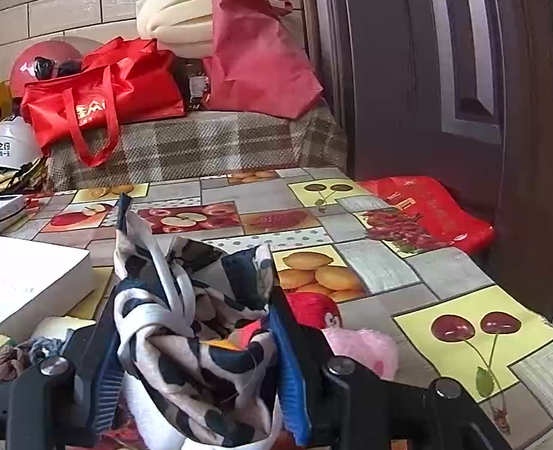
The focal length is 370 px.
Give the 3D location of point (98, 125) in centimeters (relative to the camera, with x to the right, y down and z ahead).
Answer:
(-40.4, -23.0, 76.2)

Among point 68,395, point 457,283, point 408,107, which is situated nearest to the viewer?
point 68,395

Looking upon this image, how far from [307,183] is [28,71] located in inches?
32.11

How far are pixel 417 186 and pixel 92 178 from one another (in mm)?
784

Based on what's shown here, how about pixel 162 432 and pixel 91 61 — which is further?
pixel 91 61

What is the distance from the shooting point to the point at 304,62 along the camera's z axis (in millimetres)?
800

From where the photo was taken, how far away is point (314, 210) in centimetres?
55.8

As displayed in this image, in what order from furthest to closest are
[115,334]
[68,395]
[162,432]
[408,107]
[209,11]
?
1. [408,107]
2. [209,11]
3. [162,432]
4. [115,334]
5. [68,395]

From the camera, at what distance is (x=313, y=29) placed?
946mm

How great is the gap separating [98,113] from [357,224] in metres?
0.622

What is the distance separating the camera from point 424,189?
815 millimetres

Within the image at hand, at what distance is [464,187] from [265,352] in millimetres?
781

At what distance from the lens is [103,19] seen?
3.196ft

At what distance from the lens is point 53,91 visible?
2.471ft

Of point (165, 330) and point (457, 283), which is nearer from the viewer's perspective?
point (165, 330)

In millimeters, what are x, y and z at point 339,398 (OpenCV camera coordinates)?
(15, 38, 75)

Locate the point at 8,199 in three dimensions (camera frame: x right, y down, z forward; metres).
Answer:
(-0.481, -0.040, 0.545)

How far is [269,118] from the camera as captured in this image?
0.820m

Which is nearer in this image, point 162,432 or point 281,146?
point 162,432

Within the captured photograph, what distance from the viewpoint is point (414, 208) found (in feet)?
2.530

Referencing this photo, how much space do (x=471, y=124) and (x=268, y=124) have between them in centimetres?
45.6

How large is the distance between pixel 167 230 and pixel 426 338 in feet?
1.214

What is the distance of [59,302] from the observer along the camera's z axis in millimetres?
294
